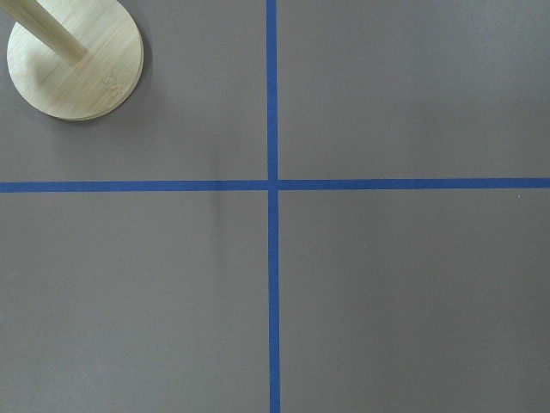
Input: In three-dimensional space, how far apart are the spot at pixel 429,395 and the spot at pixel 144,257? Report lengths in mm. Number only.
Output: 310
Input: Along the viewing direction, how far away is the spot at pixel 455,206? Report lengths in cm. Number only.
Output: 40
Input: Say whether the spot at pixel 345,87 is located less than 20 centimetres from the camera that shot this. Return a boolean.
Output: false
